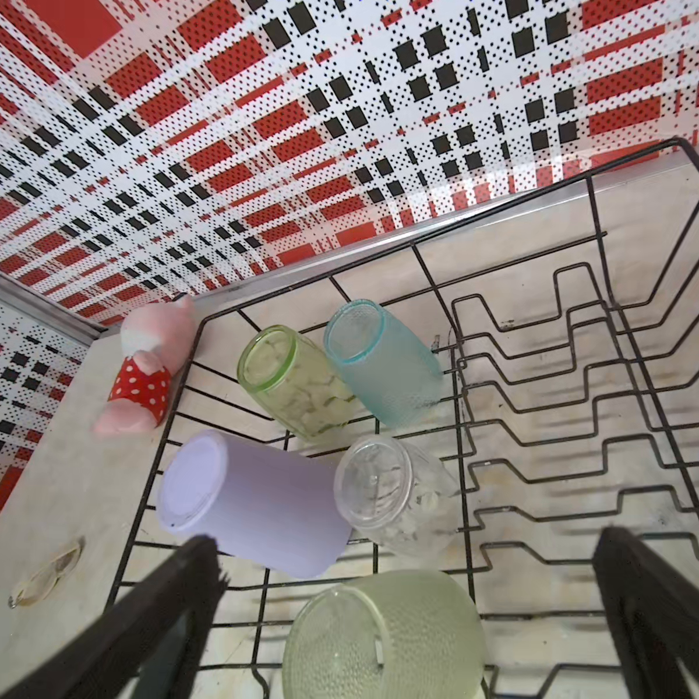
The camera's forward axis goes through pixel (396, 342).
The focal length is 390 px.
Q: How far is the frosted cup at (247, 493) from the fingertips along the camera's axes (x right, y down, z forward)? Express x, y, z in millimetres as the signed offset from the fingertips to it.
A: (-102, 41, 156)
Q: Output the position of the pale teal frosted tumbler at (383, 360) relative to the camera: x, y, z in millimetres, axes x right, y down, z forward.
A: (-18, 13, 291)
